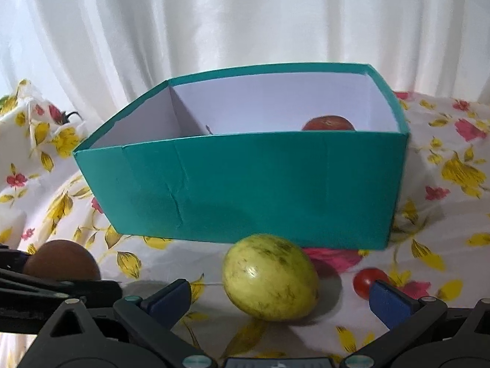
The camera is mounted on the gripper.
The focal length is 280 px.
Prompt: Which way, rightward or leftward in the camera's view, must the yellow-green fruit at x=269, y=278 be slid to knock into the small red fruit at x=363, y=280?
Response: rightward

Prompt: From the camera's view, does putting your hand on the left side of the small red fruit at x=363, y=280 and pushing move the small red fruit at x=363, y=280 toward the yellow-green fruit at x=269, y=278?
Response: no

